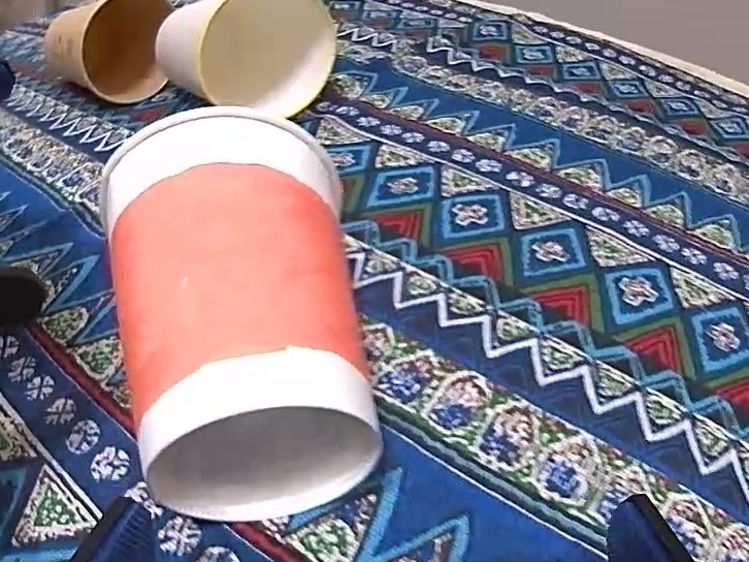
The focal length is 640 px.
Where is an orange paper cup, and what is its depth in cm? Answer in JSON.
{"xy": [251, 395], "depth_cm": 11.8}
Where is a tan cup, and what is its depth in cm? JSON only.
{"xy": [102, 44], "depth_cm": 32.8}
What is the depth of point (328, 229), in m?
0.158
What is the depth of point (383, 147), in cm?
29.5
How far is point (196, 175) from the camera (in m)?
0.148
